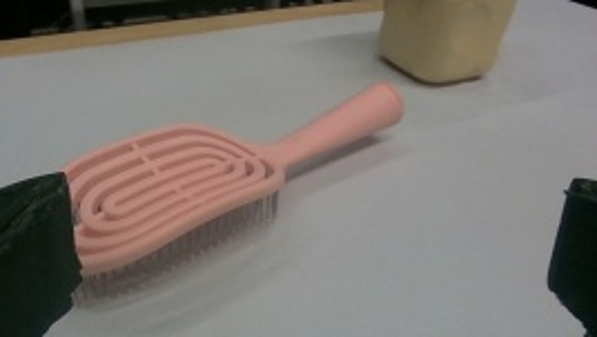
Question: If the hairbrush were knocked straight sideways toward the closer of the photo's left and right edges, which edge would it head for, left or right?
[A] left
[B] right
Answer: A

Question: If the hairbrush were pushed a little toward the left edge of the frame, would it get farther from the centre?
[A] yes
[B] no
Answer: A

